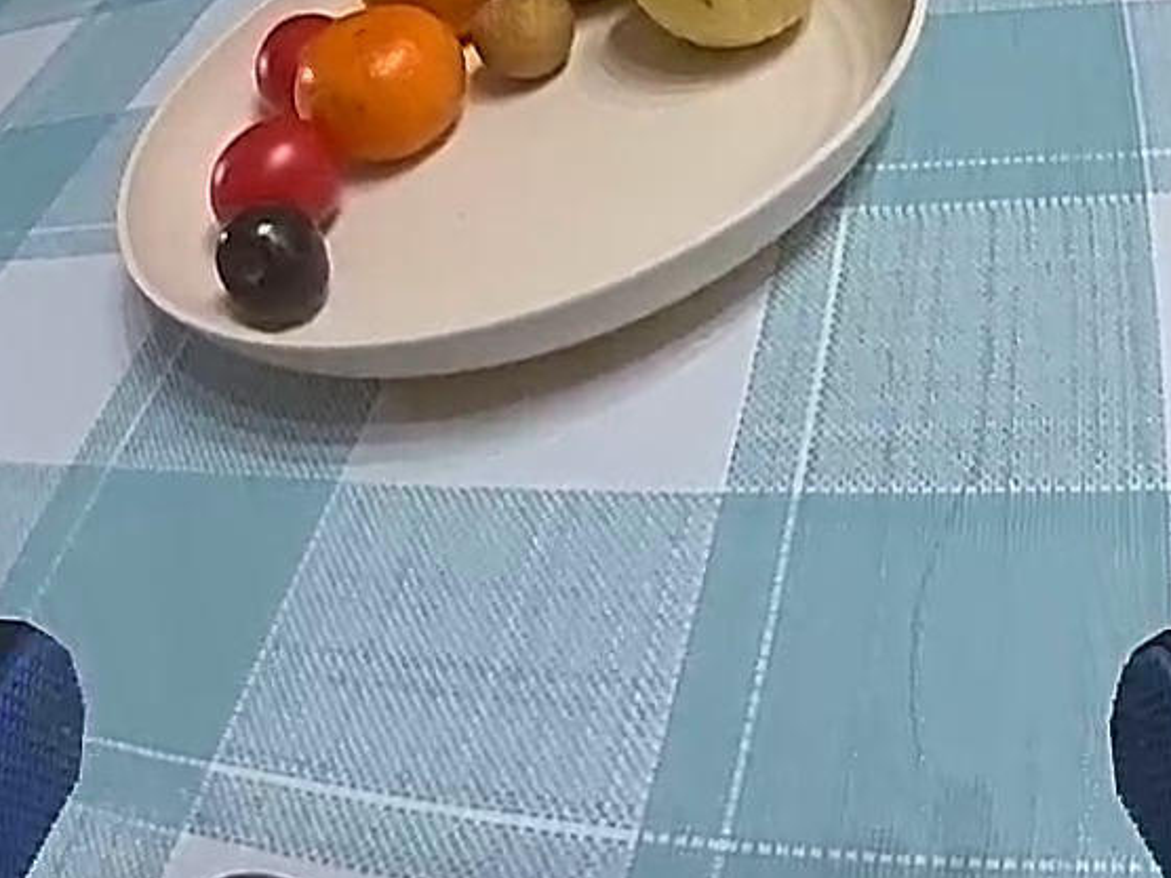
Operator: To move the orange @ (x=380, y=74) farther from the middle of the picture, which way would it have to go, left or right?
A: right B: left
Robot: B
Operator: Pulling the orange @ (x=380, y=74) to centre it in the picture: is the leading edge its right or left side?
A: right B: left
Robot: A
